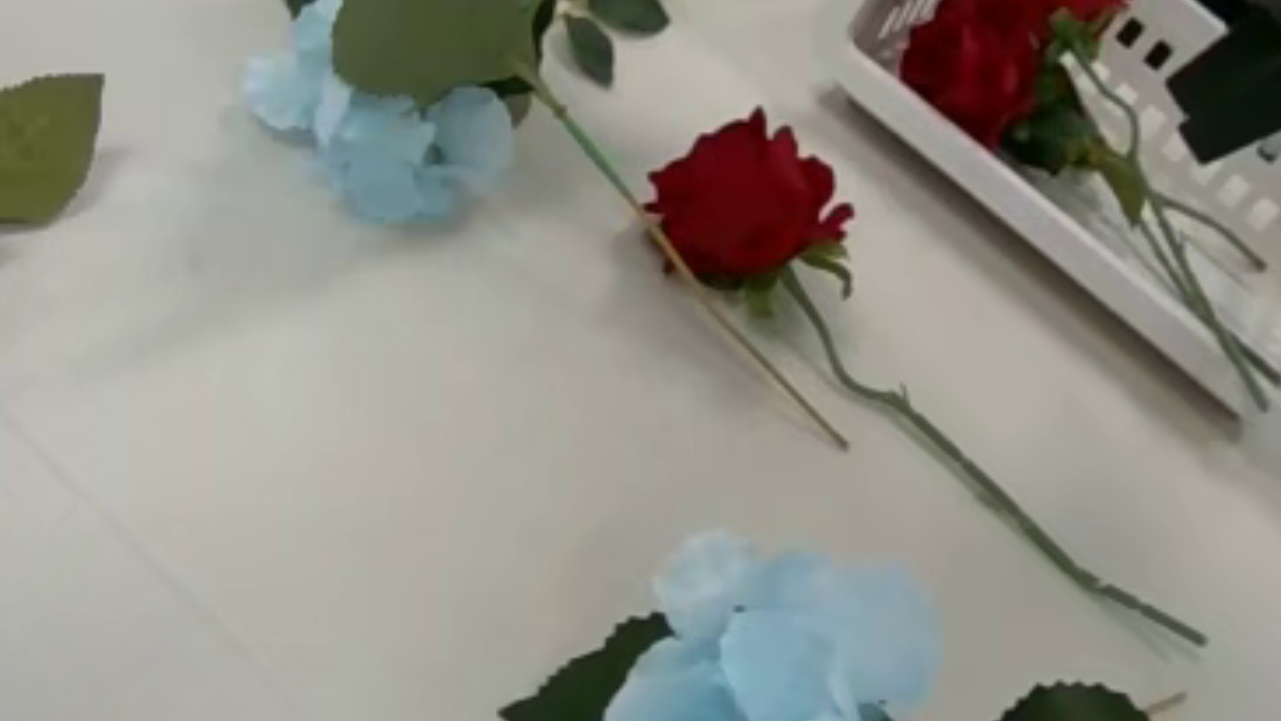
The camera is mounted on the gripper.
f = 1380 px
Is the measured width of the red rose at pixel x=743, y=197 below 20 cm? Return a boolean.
True
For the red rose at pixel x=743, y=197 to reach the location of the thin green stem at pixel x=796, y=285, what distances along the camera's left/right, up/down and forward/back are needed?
Right 2.0 cm, down 3.7 cm, forward 6.7 cm.
